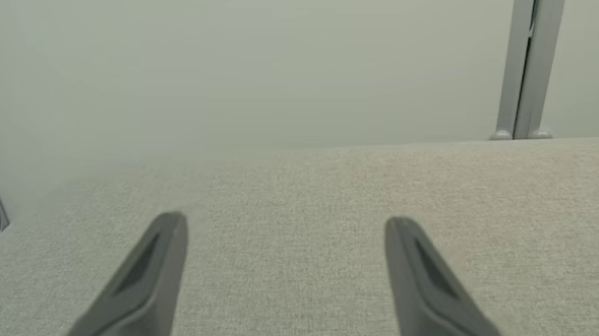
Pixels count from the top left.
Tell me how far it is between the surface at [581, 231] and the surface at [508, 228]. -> Roughly 4.7 cm in a straight line.
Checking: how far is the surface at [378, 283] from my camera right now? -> The depth is 31.4 cm.
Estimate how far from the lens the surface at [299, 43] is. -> The camera is 83.9 cm from the surface at [299, 43].
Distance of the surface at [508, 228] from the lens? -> Roughly 36.2 cm.
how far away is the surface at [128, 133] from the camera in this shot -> 90.7 cm from the camera.
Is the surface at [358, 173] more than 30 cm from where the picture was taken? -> Yes.
